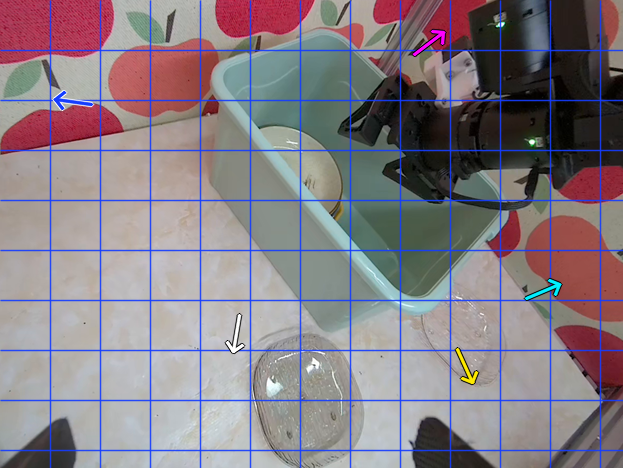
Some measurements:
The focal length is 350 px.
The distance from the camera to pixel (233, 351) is 46 centimetres.
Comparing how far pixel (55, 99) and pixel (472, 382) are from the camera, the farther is pixel (472, 382).
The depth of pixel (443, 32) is 78 centimetres.
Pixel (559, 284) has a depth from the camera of 76 centimetres.
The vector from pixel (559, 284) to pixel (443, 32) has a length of 51 centimetres.
